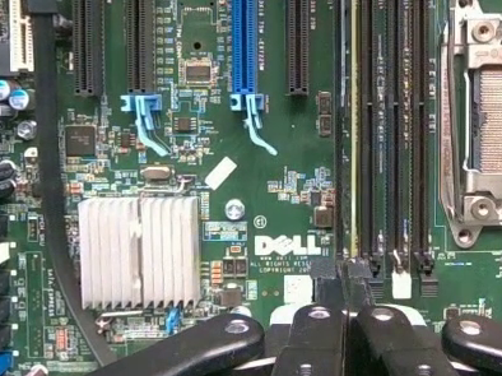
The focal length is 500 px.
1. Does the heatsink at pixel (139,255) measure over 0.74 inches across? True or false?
True.
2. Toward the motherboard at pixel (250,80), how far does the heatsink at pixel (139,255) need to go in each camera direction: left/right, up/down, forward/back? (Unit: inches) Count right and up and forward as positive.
[+1.7, +2.7, +0.0]
